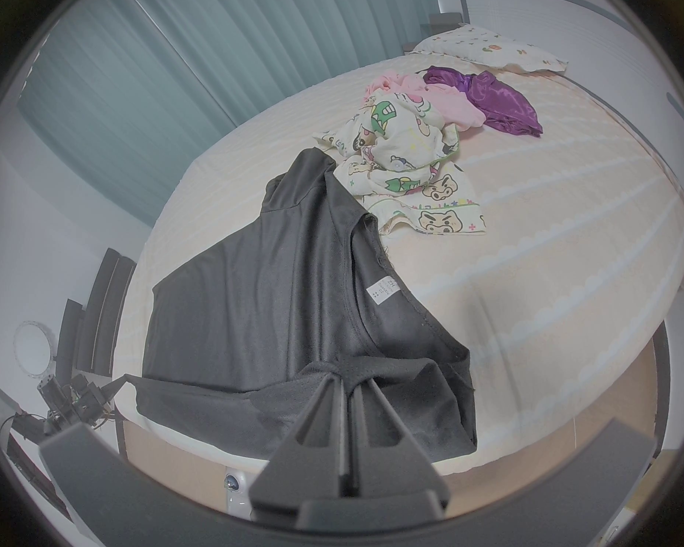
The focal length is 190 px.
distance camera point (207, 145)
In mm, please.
About 1173 millimetres from the camera.
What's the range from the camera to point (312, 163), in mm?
About 311 millimetres.
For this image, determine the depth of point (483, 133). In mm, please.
Looks like 248 millimetres.
